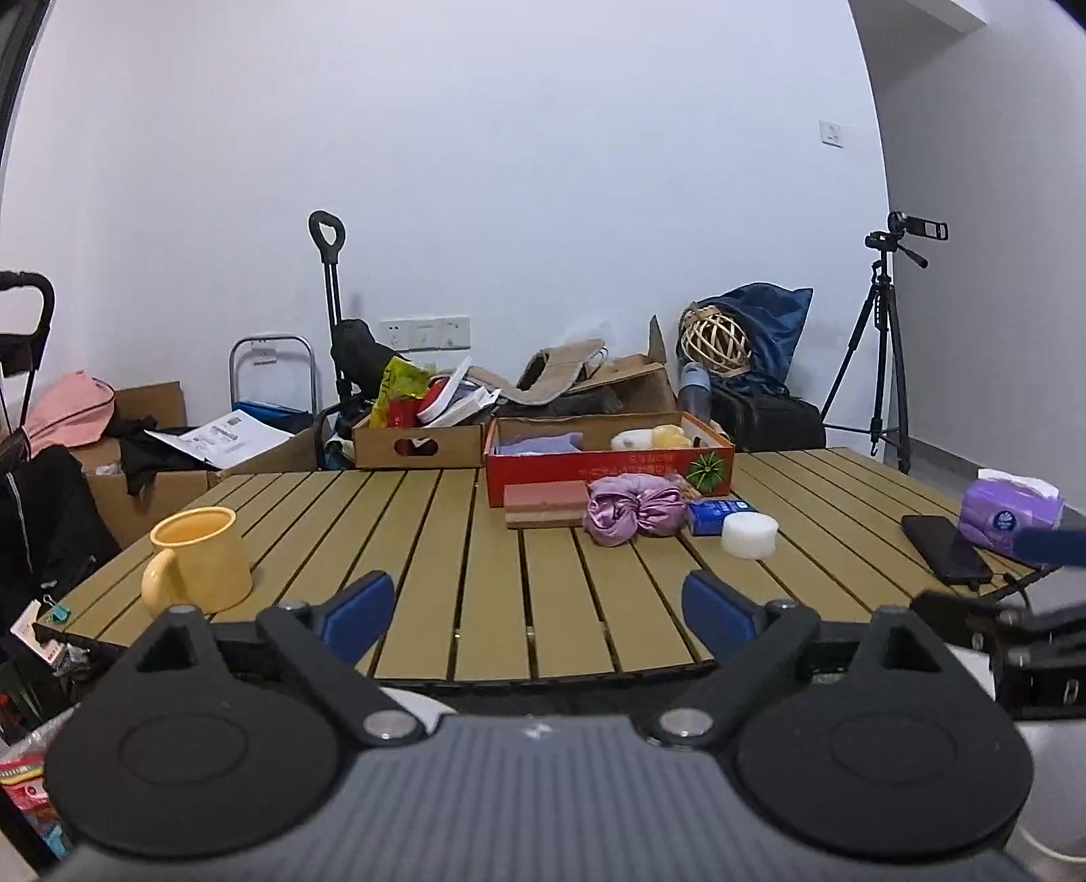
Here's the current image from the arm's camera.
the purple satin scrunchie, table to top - 49 millimeters
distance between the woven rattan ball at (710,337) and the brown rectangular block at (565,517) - 858 millimeters
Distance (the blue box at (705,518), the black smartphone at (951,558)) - 300 millimeters
